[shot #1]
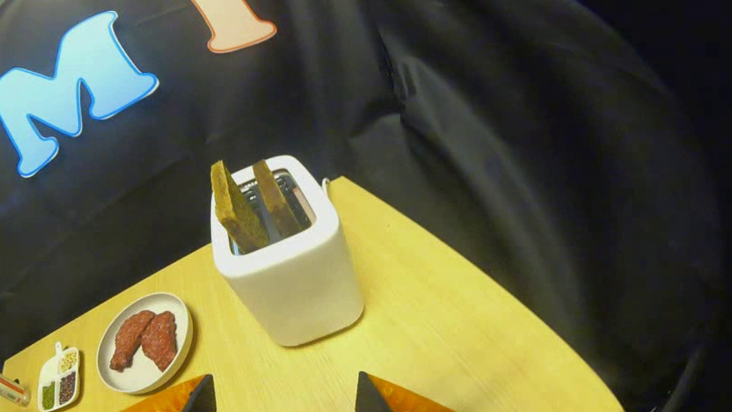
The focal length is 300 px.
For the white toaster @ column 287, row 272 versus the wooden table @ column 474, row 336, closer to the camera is the white toaster.
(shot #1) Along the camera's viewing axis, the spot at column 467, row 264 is 38 cm out.
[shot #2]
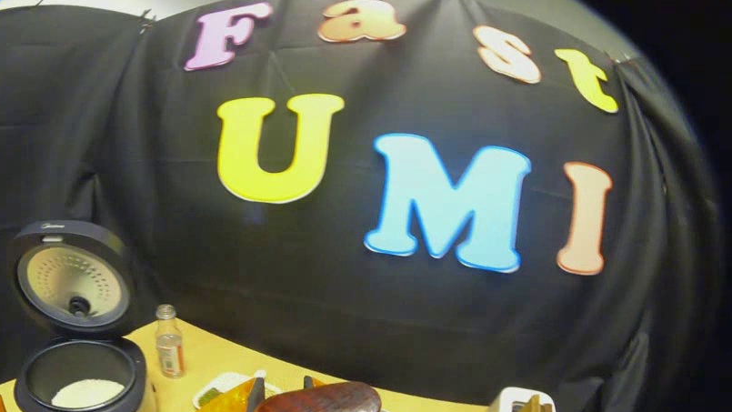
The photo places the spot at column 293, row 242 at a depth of 66 cm.
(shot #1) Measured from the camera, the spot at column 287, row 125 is 62 cm away.
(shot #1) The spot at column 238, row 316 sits 34 cm from the camera.
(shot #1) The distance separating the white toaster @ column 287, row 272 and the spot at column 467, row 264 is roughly 26 cm.
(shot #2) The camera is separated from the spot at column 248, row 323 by 64 cm.
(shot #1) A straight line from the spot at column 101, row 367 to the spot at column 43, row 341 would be 37 cm long.
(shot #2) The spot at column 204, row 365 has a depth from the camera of 49 cm.
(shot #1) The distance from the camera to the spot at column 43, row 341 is 28 cm.
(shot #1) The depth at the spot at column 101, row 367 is 23 cm.
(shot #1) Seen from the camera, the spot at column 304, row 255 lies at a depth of 23 cm.
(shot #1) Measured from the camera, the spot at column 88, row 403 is 18 cm away.
